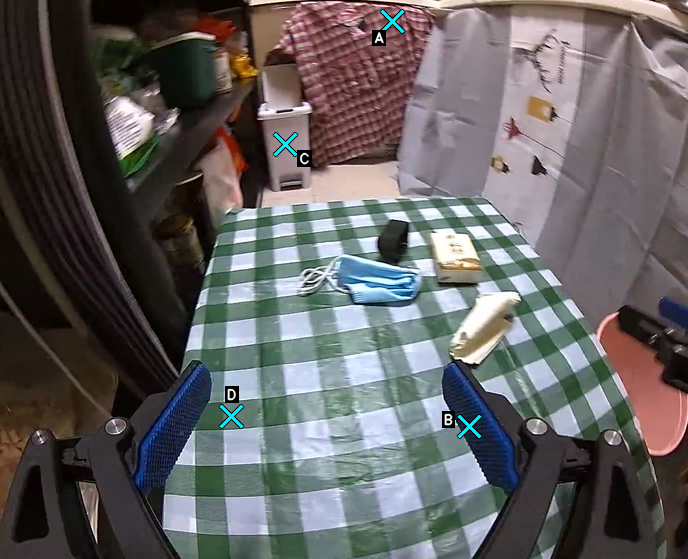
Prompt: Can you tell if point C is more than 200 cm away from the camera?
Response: No

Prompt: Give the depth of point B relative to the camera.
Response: ~8.5 cm

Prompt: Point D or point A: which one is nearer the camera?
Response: Point D

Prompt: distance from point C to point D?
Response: ~104.6 cm

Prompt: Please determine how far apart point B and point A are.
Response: ~140.1 cm

